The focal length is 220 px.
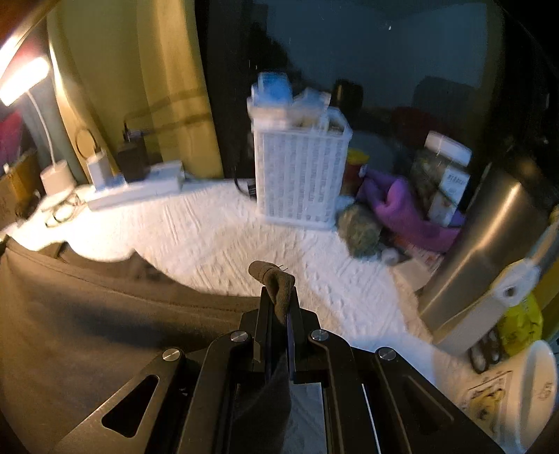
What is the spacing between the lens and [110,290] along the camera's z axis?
15.4 centimetres

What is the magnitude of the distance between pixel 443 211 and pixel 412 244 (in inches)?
2.45

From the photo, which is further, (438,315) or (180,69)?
(180,69)

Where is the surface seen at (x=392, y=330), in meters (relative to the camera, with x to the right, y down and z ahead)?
(0.100, 0.079, 0.157)

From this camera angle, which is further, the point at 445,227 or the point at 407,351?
the point at 445,227

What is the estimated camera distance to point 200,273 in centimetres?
20.1

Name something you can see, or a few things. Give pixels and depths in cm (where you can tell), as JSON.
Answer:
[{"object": "white cup", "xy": [535, 391]}, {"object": "tabletop", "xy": [217, 244], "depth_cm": 23.0}, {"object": "steel flask", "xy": [489, 251]}, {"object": "purple cloth", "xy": [402, 206], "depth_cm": 19.1}, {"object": "jar", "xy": [442, 175], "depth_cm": 18.7}, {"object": "white basket", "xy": [300, 175], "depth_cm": 21.1}]

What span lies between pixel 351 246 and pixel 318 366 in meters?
0.172

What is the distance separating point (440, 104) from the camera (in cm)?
19.6

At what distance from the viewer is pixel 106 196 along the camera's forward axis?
265 millimetres

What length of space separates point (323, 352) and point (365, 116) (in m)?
0.290

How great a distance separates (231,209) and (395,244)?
0.680 feet

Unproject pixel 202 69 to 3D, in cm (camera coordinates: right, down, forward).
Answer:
(-9.1, -20.4, 18.7)

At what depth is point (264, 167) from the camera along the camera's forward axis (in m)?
0.211

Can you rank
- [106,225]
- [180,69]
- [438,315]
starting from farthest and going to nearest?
[106,225] → [180,69] → [438,315]

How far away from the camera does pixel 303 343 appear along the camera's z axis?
74 millimetres

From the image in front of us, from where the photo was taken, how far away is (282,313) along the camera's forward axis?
3.94 inches

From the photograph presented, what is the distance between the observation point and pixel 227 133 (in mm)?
269
